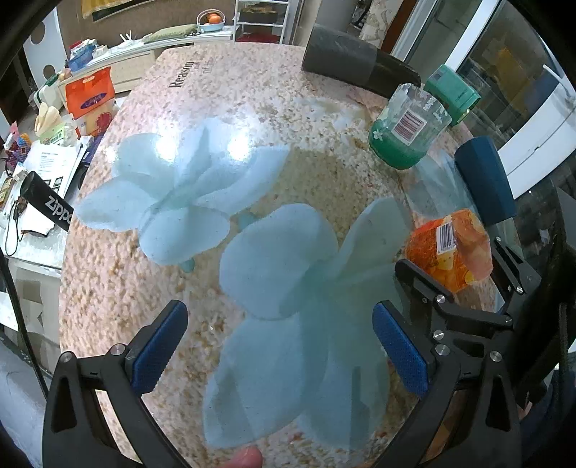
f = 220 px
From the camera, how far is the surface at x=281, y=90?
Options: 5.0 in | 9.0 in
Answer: 9.0 in
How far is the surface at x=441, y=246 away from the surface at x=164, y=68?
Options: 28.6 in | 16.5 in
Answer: 16.5 in
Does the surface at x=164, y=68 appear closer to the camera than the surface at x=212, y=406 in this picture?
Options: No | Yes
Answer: No
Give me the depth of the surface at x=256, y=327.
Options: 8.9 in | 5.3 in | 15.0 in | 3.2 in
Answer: 5.3 in
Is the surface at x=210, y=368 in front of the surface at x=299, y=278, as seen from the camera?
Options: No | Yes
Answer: Yes
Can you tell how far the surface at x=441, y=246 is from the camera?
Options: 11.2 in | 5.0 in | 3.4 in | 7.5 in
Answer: 5.0 in
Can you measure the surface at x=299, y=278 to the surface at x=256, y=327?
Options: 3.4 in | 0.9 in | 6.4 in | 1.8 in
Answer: 1.8 in
